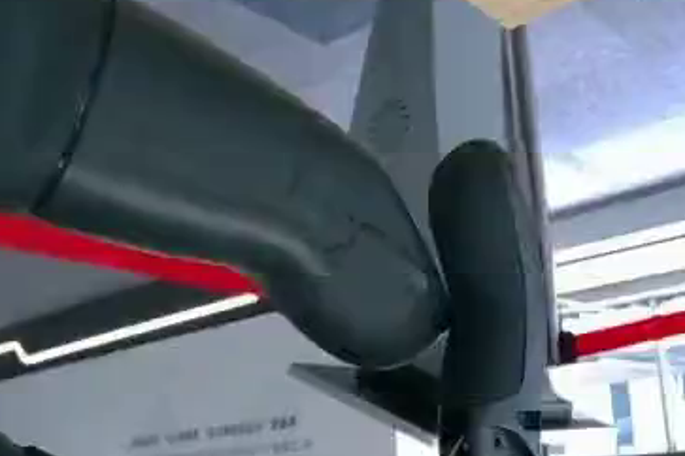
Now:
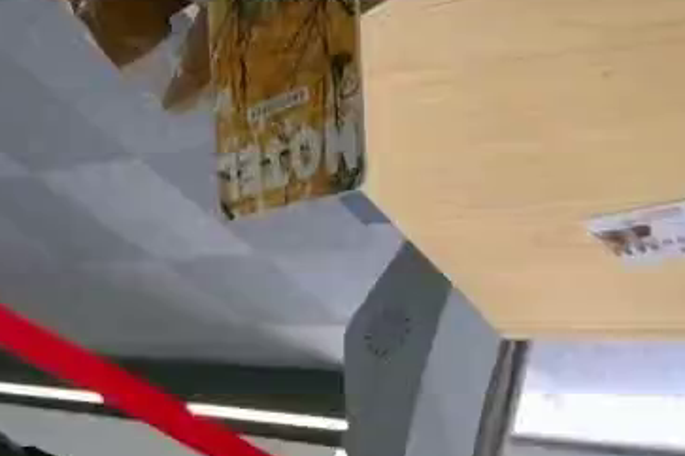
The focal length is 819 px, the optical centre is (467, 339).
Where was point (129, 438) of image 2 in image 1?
[193, 348]
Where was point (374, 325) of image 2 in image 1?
[373, 124]
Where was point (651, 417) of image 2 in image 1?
[675, 142]
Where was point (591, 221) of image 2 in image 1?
out of view
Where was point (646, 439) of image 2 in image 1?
[677, 168]
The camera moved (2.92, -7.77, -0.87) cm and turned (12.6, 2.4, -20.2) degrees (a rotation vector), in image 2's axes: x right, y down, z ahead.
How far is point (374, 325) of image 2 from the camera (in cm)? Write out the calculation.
Match in image 1: (373, 124)
Lens distortion: small
Without the rotation = (373, 124) rotated by (-12.6, -2.4, 20.2) degrees = (389, 281)
Shift in y = 281 − 325 = -44 px
Pixels from centre = 281 − 339 = -58 px
Depth = (focal length × move down − pixels from centre × move ahead) ÷ shift = (819 × (-7.77) − (-58) × (-0.87)) ÷ (-44) = (-6363.63 − 50.46) ÷ (-44) = -6414.09 ÷ (-44) = 145.8 cm
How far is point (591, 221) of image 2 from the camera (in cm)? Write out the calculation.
Match in image 1: out of view, so can't triangulate
Depth by eye ≈ 47.8 cm
